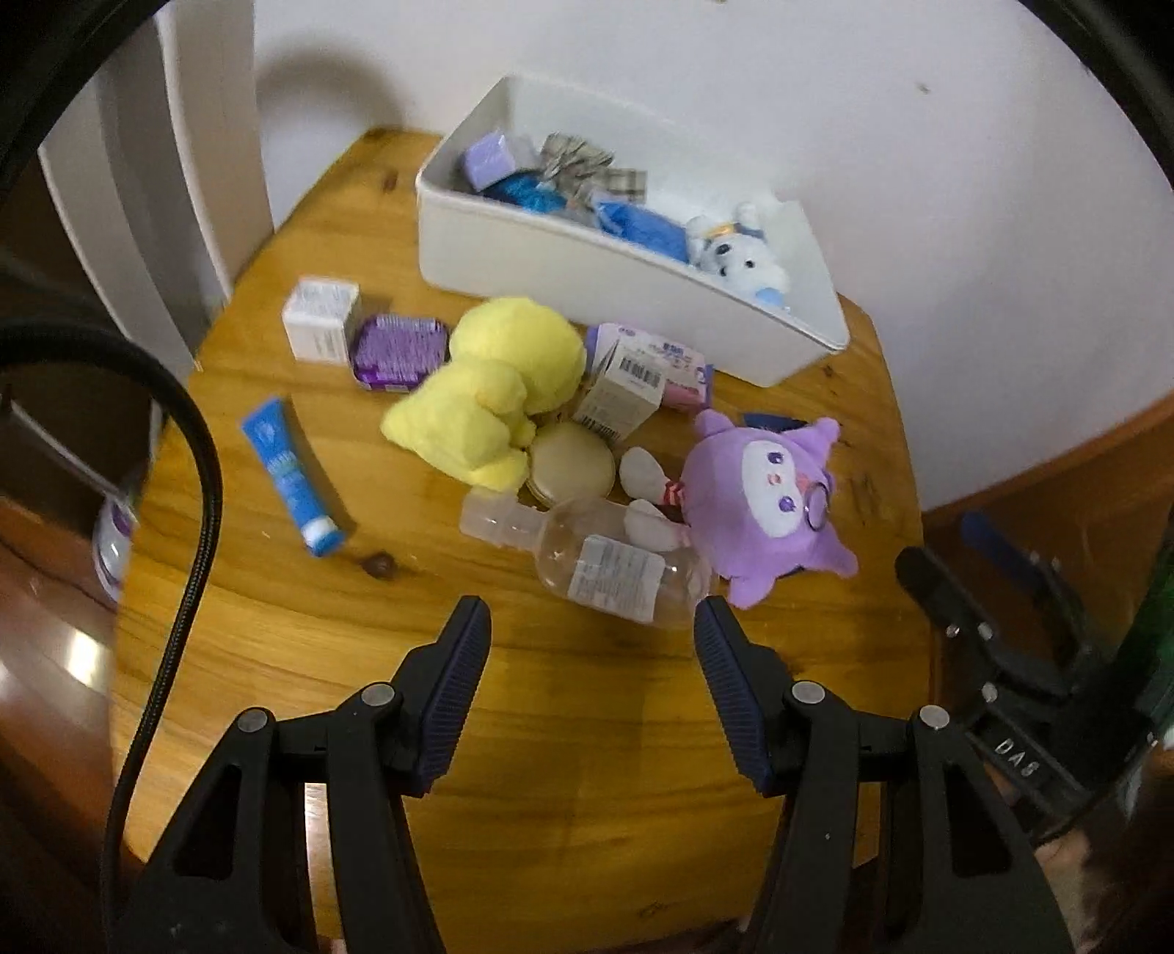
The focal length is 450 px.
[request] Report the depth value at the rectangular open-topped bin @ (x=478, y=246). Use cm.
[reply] That's 21.6 cm.
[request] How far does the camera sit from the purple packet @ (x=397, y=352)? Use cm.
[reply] 22.2 cm.
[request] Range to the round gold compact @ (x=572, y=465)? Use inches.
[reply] Approximately 9.1 in.
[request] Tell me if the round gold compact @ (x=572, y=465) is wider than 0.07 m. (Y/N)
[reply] N
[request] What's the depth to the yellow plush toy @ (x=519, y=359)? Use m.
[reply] Somewhere near 0.204 m.
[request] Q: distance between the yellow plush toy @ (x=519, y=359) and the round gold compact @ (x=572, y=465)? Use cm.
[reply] About 6.0 cm.
